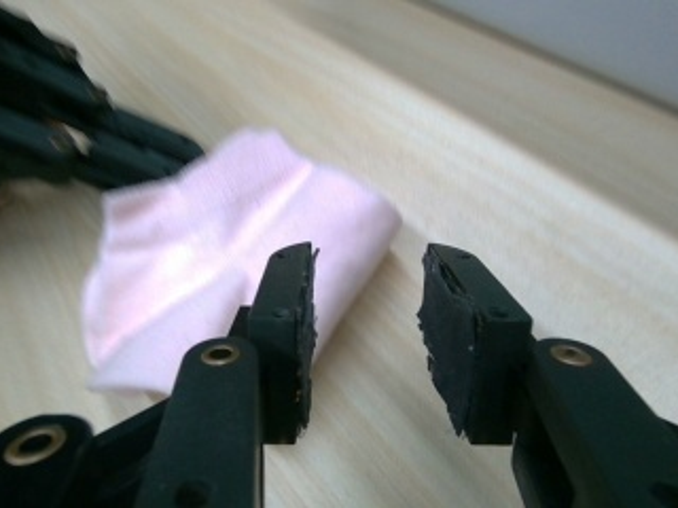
Input: Farther one, pixel <382, 164> or pixel <407, 356>?
Output: Pixel <382, 164>.
Input: Camera-wise, pixel <304, 458> or pixel <134, 157>, which is closer?
Output: Pixel <304, 458>.
Input: Estimate the distance that separates pixel <587, 121> and pixel <503, 401>.
Output: Around 134 millimetres.
